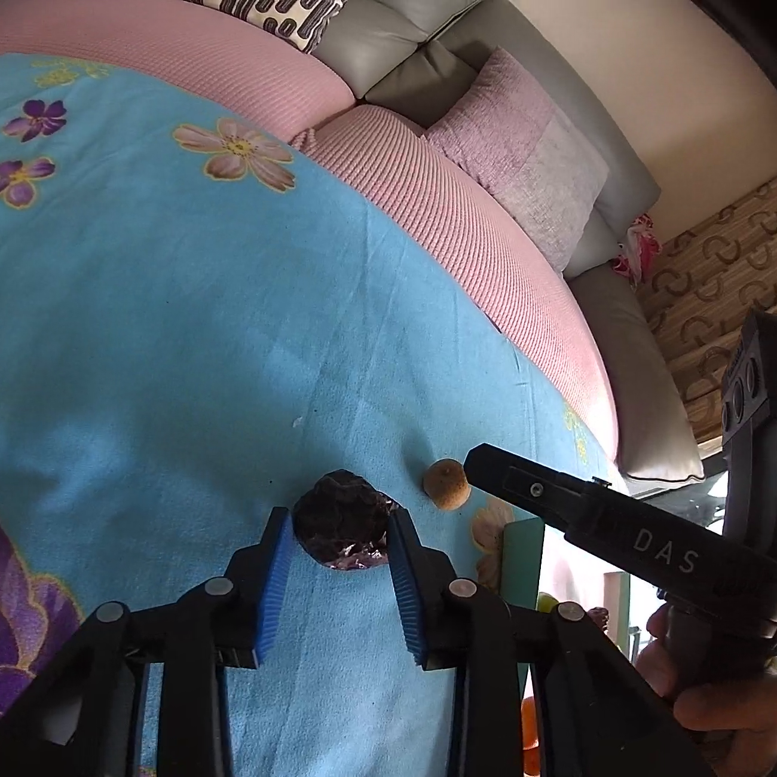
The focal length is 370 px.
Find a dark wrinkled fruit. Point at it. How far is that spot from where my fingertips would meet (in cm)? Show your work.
Where the fingertips would meet: pixel (335, 517), depth ≈ 13.1 cm
Dark wrinkled fruit: pixel (342, 517), depth ≈ 11.9 cm
Forward = object depth - fingertip depth = 11.9 - 13.1 = -1.2 cm
Right of the fingertips ≈ 0.2 cm
Down from the fingertips ≈ -0.3 cm
Straight-line distance = sqrt(forward^2 + right^2 + down^2) = sqrt((-1.2)^2 + 0.2^2 + (-0.3)^2) = 1.3 cm
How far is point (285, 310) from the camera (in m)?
0.162
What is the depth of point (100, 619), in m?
0.060
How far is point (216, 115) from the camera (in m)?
0.176
